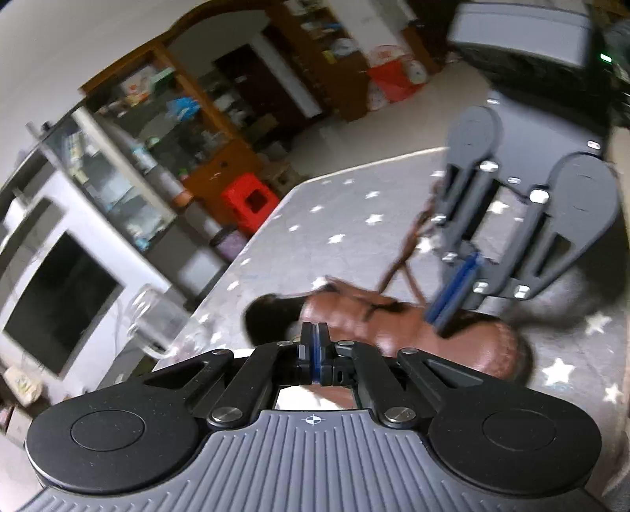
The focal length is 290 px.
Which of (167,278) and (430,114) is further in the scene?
(430,114)

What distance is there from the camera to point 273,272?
518mm

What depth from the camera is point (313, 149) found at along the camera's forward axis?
148.81 inches

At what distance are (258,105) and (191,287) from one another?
3.76 metres

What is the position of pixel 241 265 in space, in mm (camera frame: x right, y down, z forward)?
(-156, 16, 629)

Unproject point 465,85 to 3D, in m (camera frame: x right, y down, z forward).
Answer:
(1.648, -1.866, 2.463)

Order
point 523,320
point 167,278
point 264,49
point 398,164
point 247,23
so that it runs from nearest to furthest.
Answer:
1. point 523,320
2. point 398,164
3. point 167,278
4. point 247,23
5. point 264,49

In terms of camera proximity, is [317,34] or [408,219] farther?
[317,34]

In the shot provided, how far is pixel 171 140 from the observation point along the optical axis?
2.33 metres

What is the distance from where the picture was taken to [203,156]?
2519 mm

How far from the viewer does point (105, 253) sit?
75.81 inches

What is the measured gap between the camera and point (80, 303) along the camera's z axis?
1.76 meters

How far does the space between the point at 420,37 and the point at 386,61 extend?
2.395ft

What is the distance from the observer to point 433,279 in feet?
0.96

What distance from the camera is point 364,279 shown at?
36.2 cm

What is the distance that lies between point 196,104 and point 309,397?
9.222ft

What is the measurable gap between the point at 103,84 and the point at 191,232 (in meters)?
1.64

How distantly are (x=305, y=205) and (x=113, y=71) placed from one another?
8.359 feet

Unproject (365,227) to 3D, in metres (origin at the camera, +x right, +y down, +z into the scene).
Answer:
(0.079, -0.048, 0.442)

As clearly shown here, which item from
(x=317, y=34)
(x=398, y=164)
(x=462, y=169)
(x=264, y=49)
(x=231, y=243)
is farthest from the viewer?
(x=264, y=49)

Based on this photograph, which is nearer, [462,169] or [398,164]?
[462,169]

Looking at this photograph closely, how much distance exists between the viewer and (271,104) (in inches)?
187.52

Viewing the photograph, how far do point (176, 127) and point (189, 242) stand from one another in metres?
1.13
